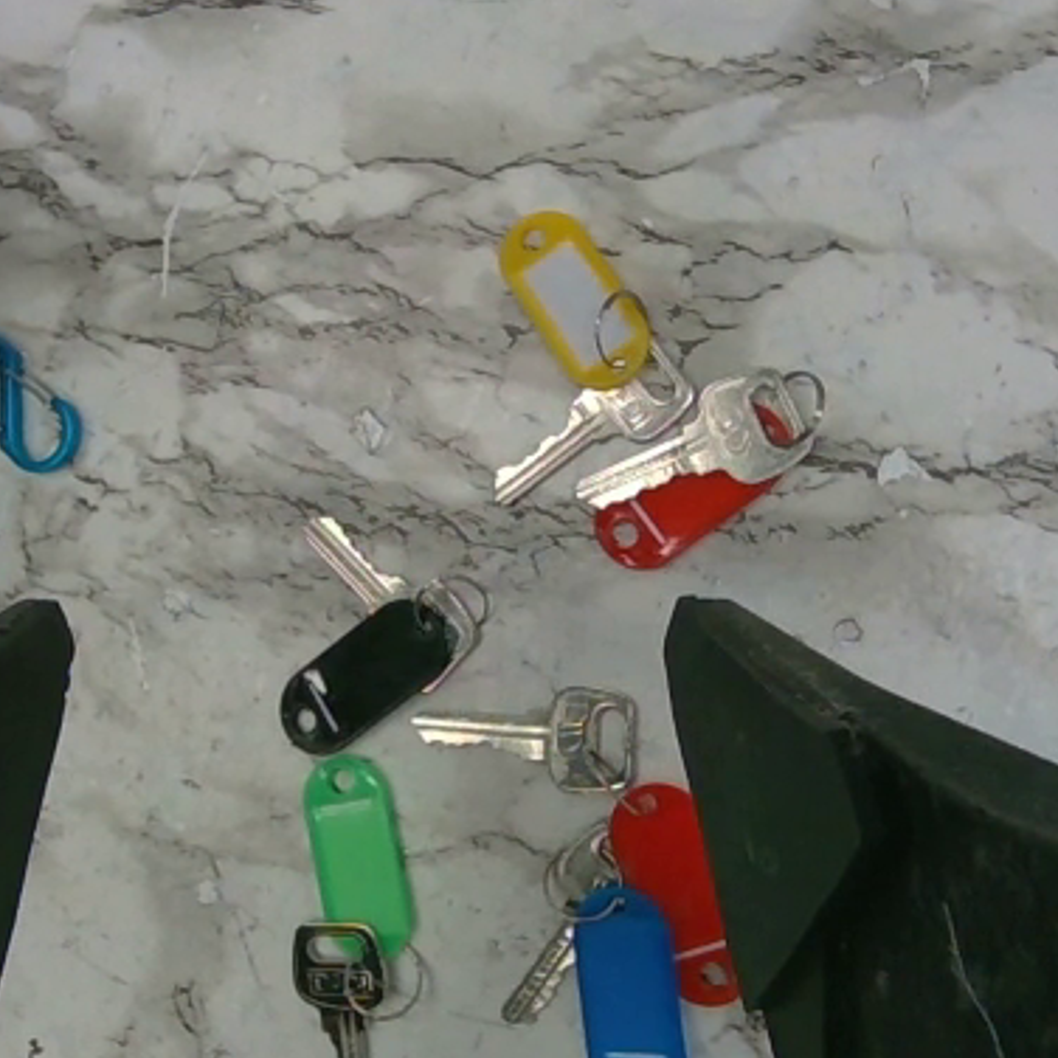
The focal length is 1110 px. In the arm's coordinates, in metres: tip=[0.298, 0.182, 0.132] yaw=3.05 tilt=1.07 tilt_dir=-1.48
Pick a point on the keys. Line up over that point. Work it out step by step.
Keys: at (468, 735)
Spot straight below the gripper: (537, 636)
Error right in the picture ≈ -0.017 m
Error up in the picture ≈ -0.024 m
Picture right, in the arm's axes = (cos(yaw), sin(yaw)) = (cos(3.05), sin(3.05)) = (-0.996, 0.091)
Picture up, in the arm's axes = (-sin(yaw), cos(yaw)) = (-0.091, -0.996)
Move = error right * picture right + error up * picture up = -0.017 * (-0.996, 0.091) + (-0.024) * (-0.091, -0.996) = (0.019, 0.022) m
Target = tip + move = (0.298, 0.182) + (0.019, 0.022) = (0.317, 0.204) m
Distance to move = sqrt(0.019^2 + 0.022^2) = 0.029 m
Lined up already (within 0.02 m)? 0.029 >= 0.02, so no
